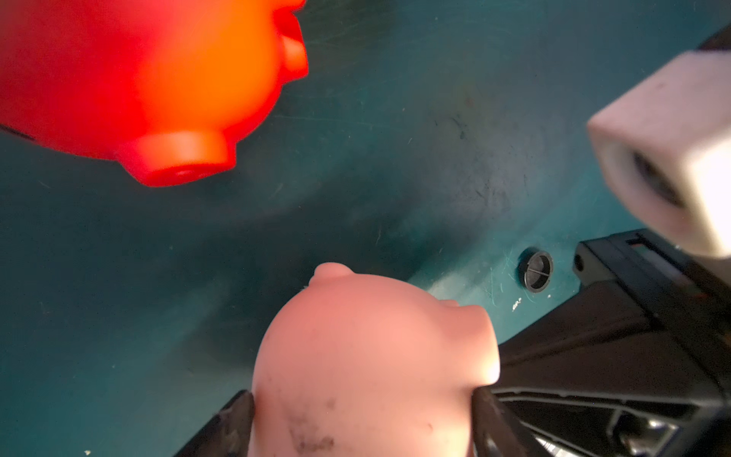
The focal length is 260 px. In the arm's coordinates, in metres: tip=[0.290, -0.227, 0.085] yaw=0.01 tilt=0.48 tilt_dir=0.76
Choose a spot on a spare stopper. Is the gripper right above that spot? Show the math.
Spare stopper: pixel (535, 272)
Spot straight below the gripper: (362, 380)
Gap right in the picture ≈ 0.183 m
Gap up in the picture ≈ 0.001 m
Picture right, in the arm's axes = (cos(yaw), sin(yaw)) = (cos(0.01), sin(0.01)) = (1.000, 0.010)
Picture up, in the arm's axes = (-sin(yaw), cos(yaw)) = (-0.010, 1.000)
Move = gap right × picture right + gap up × picture up = 0.183 × (1.000, 0.010) + 0.001 × (-0.010, 1.000) = (0.183, 0.003) m
Target = tip + move = (0.290, -0.227) + (0.183, 0.003) = (0.473, -0.224) m
Distance to move = √(0.183² + 0.003²) = 0.183 m
Lined up (within 0.02 m)? 0.183 ≥ 0.02, so no
